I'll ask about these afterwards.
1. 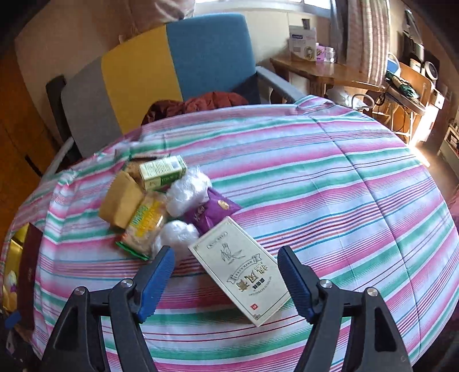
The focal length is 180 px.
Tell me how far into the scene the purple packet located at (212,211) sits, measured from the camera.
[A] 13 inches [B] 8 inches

B

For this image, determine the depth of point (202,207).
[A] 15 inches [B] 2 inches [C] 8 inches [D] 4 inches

C

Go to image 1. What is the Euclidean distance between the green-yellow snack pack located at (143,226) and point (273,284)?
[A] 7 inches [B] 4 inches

A

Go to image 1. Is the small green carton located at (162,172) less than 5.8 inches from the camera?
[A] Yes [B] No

B

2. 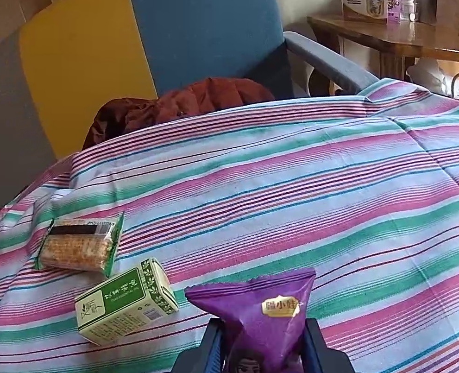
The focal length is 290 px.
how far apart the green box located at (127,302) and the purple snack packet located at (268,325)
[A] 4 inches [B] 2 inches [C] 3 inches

A

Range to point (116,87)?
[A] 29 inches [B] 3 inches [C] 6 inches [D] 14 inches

A

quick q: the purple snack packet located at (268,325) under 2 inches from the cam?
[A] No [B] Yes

A

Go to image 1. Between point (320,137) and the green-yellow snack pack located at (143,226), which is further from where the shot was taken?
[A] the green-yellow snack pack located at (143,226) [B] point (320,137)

B

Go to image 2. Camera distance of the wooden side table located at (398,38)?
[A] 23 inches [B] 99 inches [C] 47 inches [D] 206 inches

A

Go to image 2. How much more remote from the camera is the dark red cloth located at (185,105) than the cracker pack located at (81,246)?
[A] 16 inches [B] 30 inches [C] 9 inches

C

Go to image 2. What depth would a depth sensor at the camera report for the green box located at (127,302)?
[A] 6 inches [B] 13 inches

A

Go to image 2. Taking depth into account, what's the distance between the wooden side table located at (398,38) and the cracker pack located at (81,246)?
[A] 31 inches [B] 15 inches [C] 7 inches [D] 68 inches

A

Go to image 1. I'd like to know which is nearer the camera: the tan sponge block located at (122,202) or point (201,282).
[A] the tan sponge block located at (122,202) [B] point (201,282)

B

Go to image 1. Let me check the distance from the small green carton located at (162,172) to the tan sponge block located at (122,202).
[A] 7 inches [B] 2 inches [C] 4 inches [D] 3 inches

D

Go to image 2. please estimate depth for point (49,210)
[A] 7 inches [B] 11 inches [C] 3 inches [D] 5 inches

B

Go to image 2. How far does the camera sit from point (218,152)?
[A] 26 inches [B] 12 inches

B

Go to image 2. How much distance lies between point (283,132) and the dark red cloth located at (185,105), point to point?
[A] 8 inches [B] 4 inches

A

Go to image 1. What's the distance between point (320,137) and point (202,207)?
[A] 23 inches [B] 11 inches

B

